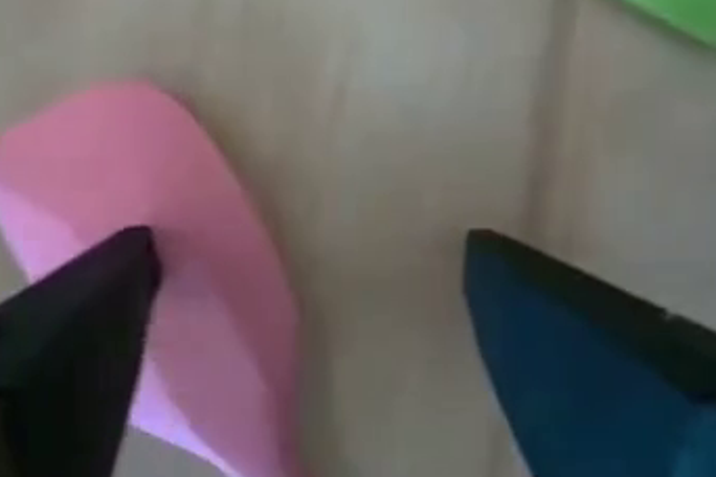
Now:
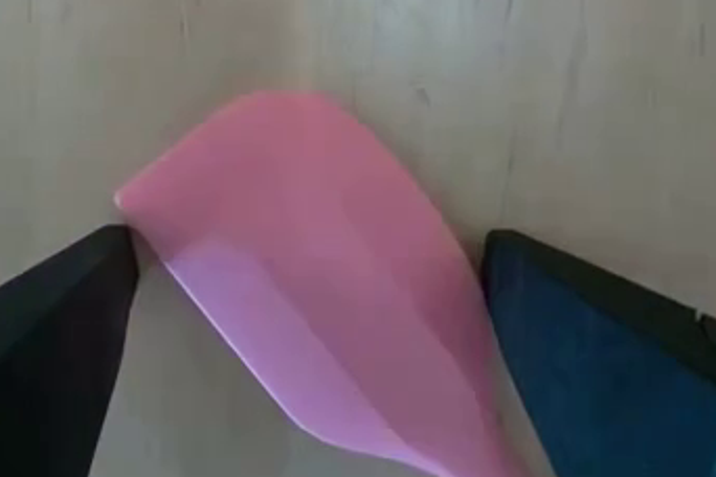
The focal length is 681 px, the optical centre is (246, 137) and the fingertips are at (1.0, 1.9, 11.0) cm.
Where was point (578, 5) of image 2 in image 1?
[349, 14]
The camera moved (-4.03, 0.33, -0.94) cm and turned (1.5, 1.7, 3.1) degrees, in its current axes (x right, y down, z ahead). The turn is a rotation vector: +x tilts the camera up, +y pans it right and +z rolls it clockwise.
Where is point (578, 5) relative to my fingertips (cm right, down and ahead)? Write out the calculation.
In image 1: (349, 14)
Lens distortion: small
Corrected for the turn = (349, 14) rotated by (-1.5, -1.7, -3.1) degrees = (322, 28)
Shift in x = 322 - 578 = -256 px
Pixels from centre = 322 - 246 = 76 px
Depth = (focal length * move right - pixels from centre * move ahead) / shift = (681 * (-4.03) - 76 * (-0.94)) / (-256) = (-2744.43 - (-71.44)) / (-256) = -2672.99 / (-256) = 10.4 cm
Right of the camera = (x - centre x) * depth / focal length = (578 - 246) * 10.4 / 681 = 5.1 cm
Down from the camera = (y - centre y) * depth / focal length = (5 - 137) * 10.4 / 681 = -2.0 cm
From the fingertips = (right, down, depth) - fingertips = (5.1, -2.0, 10.4) - (1.0, 1.9, 11.0) = (4.1, -3.9, -0.6) cm
Between the fingers? no
